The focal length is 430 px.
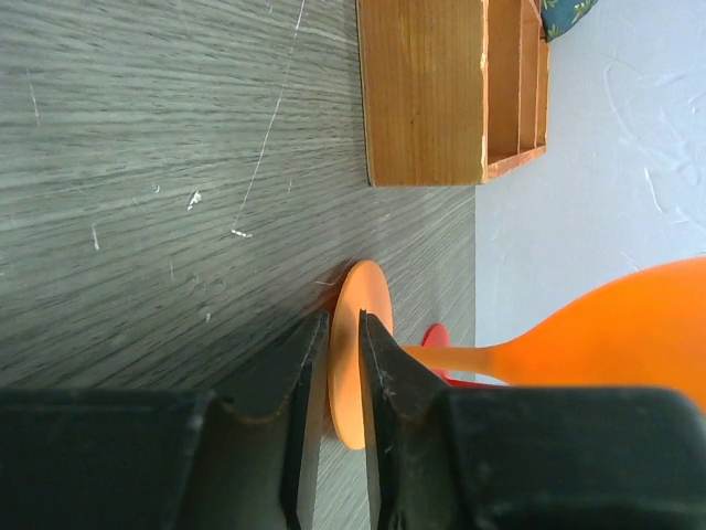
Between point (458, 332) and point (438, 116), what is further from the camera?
point (458, 332)

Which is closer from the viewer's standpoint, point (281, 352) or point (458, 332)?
point (281, 352)

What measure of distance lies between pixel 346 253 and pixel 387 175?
0.037m

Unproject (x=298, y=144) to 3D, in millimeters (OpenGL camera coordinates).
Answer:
(-16, 40, -138)

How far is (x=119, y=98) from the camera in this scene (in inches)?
3.34

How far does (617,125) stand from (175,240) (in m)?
0.382

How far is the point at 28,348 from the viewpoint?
73 millimetres

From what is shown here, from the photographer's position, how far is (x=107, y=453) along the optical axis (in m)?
0.032

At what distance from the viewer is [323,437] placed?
0.534 ft

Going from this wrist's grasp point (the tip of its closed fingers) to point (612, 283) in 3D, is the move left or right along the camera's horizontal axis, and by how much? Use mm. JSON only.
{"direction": "right", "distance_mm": 81}

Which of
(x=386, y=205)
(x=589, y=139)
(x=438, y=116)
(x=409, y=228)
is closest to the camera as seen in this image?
(x=438, y=116)

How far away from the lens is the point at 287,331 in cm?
13.3

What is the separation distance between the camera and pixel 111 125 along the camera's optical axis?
3.30 inches

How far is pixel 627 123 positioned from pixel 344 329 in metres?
0.330

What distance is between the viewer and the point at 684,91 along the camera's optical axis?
32.8cm

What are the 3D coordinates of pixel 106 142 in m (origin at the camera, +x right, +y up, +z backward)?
(-0.047, 0.025, -0.083)

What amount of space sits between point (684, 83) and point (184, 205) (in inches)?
15.46

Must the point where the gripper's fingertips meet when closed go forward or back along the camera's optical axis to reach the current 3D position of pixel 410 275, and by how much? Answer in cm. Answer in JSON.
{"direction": "forward", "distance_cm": 8.6}

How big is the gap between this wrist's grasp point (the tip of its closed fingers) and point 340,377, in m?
0.022

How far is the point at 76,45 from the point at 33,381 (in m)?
0.060

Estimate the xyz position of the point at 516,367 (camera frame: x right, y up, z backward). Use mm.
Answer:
(51, -29, -131)

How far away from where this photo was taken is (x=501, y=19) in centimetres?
20.9

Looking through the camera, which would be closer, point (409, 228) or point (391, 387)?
point (391, 387)

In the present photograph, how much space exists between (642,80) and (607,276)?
0.537 ft

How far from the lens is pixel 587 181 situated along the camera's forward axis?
37.5 cm

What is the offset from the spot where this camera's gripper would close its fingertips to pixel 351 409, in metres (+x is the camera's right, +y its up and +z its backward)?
(0.004, -0.036, -0.018)

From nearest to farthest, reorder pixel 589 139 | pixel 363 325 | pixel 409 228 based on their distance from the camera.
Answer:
1. pixel 363 325
2. pixel 409 228
3. pixel 589 139
